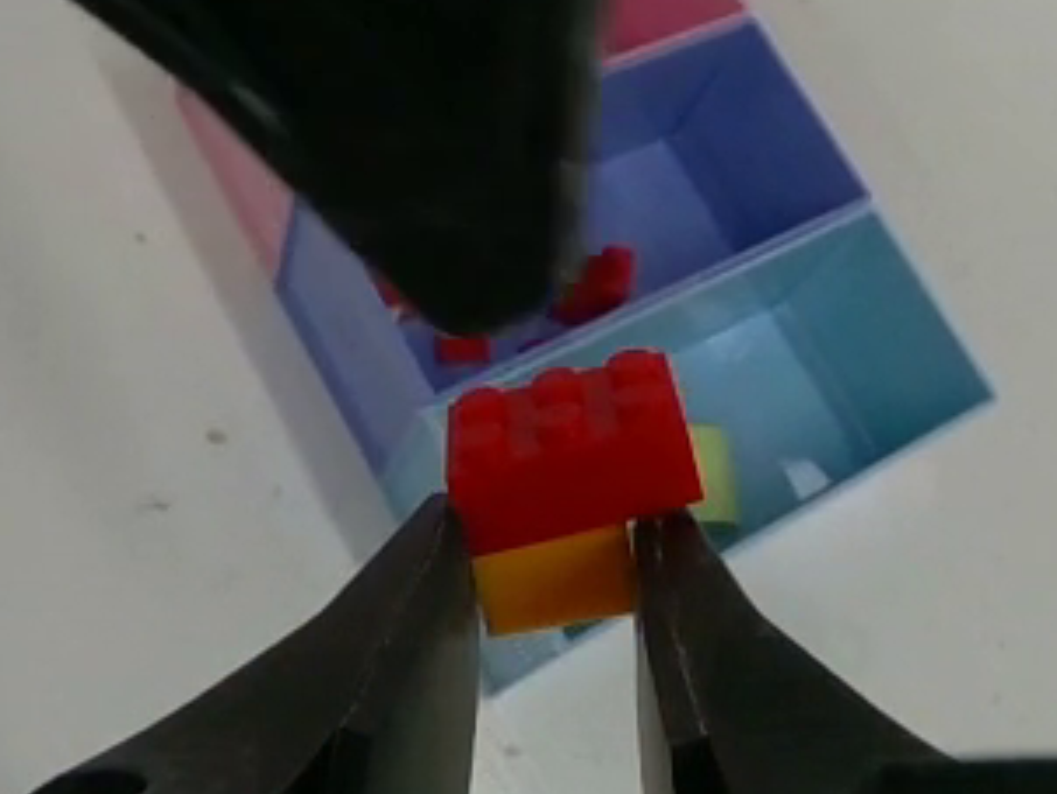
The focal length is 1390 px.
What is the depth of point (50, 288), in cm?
42.0
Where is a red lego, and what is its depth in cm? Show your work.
Location: (568, 452)
Opposite edges: (449, 481), (683, 423)
Apparent size = sqrt((683 - 449)^2 + (481 - 423)^2) = 241 px
Physical size: about 2.4 cm
Distance = focal length * physical size / apparent size = 1390 * 2.4 / 241 = 13.8 cm
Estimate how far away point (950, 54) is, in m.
0.57
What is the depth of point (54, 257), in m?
0.42
